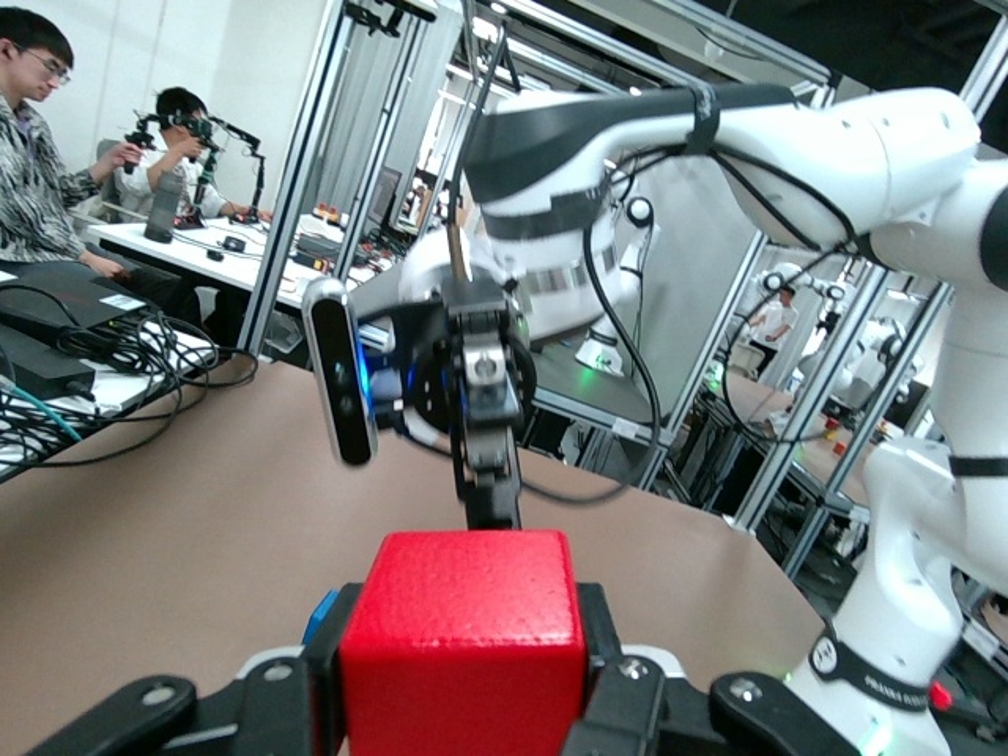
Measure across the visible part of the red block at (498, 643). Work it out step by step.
Actual span ≈ 4.9 cm
Endpoints: (340, 643), (585, 643)
Span in pixels = 585 − 340 = 245 px
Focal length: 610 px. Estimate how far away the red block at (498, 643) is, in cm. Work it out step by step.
Distance from the camera = focal length × actual span ÷ span in pixels = 610 × 4.9 ÷ 245 = 12.2 cm
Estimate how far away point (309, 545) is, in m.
0.751
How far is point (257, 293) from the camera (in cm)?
122.0
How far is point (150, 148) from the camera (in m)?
2.483
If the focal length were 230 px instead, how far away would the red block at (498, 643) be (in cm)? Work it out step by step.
Distance from the camera = focal length × actual span ÷ span in pixels = 230 × 4.9 ÷ 245 = 4.6 cm
